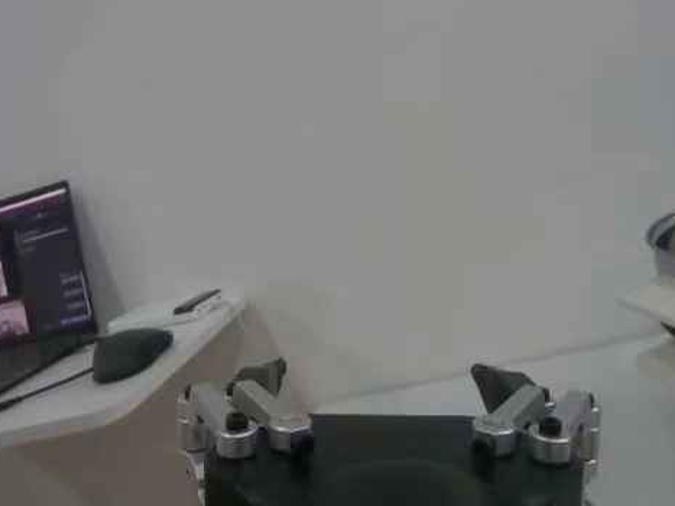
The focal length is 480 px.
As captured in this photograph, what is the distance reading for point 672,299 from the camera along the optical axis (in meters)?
0.33

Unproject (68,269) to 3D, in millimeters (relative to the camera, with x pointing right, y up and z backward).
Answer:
(-437, -27, -793)

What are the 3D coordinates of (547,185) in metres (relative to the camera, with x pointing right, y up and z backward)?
(0.294, 0.094, -0.651)

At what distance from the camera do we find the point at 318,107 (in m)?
0.69

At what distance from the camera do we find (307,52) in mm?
684

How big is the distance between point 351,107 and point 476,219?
241 millimetres

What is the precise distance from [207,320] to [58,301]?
301 millimetres

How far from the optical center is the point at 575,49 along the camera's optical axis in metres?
0.61

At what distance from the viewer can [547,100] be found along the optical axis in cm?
63.0

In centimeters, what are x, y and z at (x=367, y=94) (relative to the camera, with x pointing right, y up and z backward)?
(4.4, 22.5, -67.7)

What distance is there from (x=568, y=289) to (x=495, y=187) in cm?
18.4

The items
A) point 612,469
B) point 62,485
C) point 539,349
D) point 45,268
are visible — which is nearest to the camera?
point 612,469

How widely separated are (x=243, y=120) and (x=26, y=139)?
0.38 m

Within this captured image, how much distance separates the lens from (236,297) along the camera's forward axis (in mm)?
763

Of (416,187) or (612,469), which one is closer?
(612,469)

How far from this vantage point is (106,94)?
0.76 metres

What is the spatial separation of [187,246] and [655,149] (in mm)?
702

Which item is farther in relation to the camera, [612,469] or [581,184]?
[581,184]

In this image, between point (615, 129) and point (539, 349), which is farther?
point (539, 349)

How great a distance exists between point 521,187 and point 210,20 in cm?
51.2

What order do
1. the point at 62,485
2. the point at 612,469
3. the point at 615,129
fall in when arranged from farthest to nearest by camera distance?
the point at 62,485 > the point at 615,129 > the point at 612,469

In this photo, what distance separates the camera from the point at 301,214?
73.0 centimetres

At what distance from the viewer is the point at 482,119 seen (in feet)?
2.14
